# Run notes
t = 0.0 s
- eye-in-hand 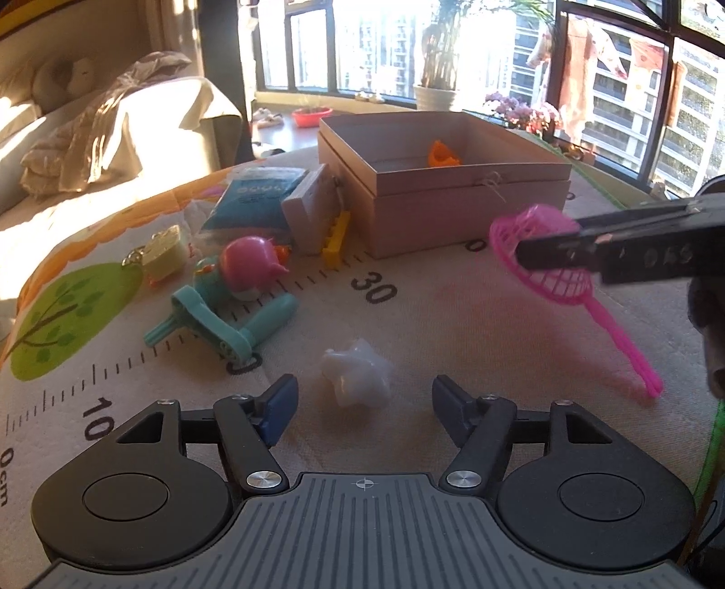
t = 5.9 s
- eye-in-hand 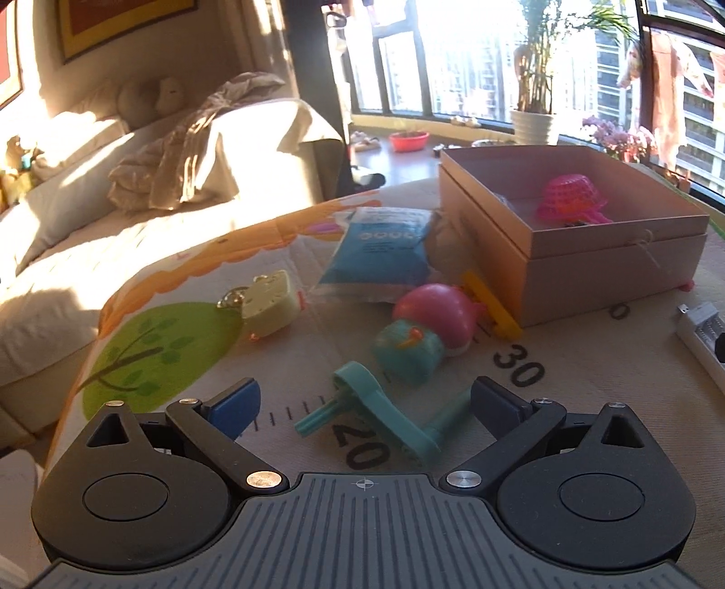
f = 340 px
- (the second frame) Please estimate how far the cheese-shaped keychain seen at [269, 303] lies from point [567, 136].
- 223.3 cm.
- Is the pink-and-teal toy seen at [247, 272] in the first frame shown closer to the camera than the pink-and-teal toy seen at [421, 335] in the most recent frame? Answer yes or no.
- No.
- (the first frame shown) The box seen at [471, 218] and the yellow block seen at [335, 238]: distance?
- 10.8 cm.
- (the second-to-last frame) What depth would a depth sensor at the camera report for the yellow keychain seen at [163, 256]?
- 21.9 cm.
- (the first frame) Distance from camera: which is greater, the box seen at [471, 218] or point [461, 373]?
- The box seen at [471, 218].
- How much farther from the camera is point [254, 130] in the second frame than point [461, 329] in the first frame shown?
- 52.4 cm.
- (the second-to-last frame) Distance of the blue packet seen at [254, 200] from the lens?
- 24.8 cm.
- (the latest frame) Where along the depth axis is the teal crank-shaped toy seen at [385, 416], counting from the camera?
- 14.5 cm.
